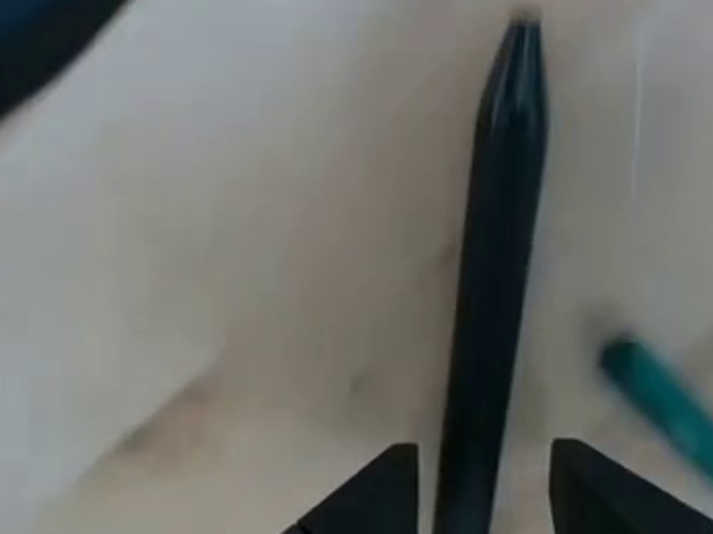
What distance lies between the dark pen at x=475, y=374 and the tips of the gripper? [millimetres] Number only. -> 18
